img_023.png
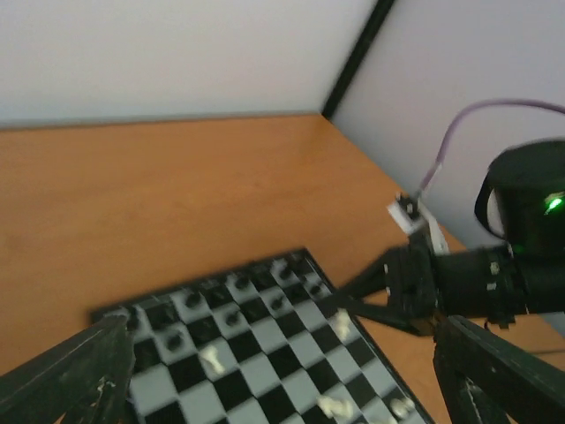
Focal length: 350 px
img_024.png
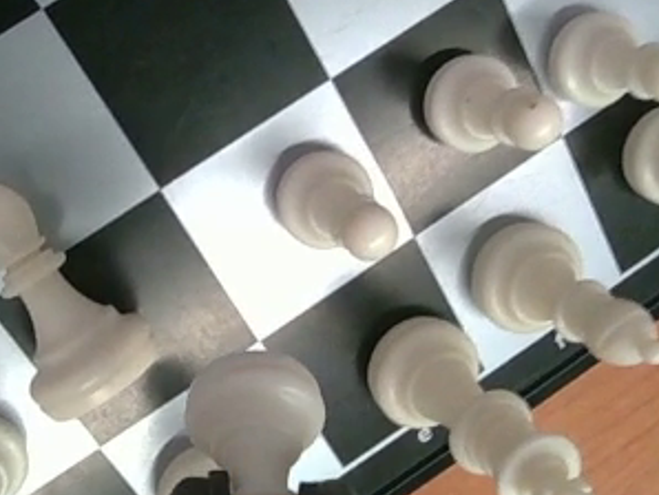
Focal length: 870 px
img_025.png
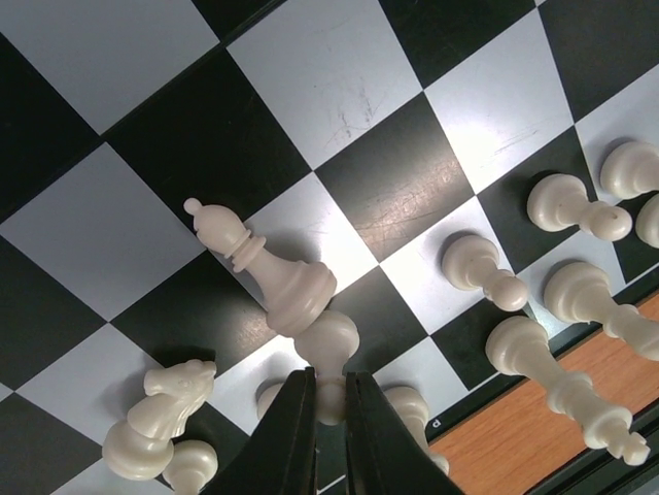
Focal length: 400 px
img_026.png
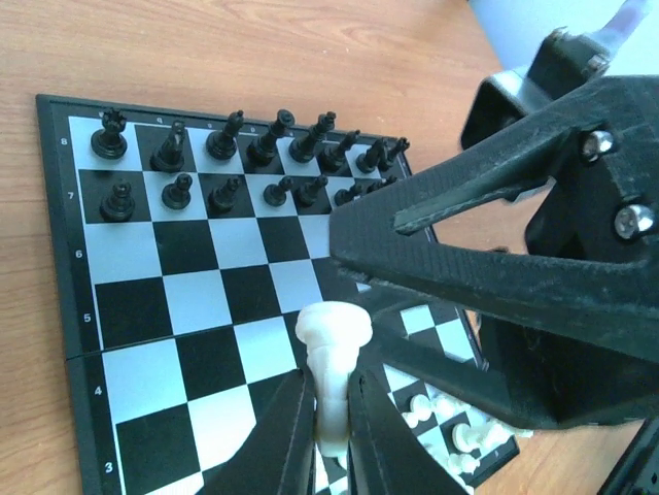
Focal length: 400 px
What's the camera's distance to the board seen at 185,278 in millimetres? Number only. 216
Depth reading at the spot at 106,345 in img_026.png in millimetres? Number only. 184
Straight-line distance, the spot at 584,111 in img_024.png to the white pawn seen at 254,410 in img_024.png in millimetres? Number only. 90
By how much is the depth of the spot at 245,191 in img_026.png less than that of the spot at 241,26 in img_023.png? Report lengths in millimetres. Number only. 353
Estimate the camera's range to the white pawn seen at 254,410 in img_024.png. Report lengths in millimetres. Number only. 94
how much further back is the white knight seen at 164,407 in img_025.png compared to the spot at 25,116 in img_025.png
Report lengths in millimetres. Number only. 24
